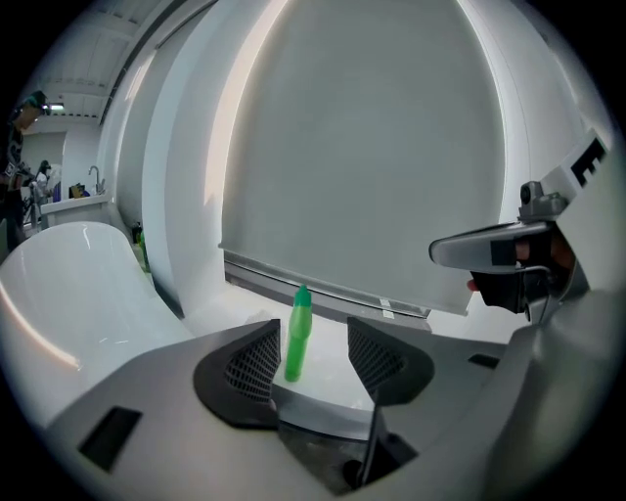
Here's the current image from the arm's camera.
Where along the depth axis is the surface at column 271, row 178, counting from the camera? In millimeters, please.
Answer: In camera coordinates, the surface at column 271, row 178 has a depth of 344 mm.
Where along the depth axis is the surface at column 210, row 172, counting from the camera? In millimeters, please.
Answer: In camera coordinates, the surface at column 210, row 172 has a depth of 344 mm.
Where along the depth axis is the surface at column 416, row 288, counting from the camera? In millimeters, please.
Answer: In camera coordinates, the surface at column 416, row 288 has a depth of 304 mm.
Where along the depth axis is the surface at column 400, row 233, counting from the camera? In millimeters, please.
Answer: In camera coordinates, the surface at column 400, row 233 has a depth of 291 mm.
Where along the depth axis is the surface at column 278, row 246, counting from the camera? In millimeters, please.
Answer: In camera coordinates, the surface at column 278, row 246 has a depth of 383 mm.
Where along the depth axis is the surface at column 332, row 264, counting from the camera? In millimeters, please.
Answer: In camera coordinates, the surface at column 332, row 264 has a depth of 353 mm.
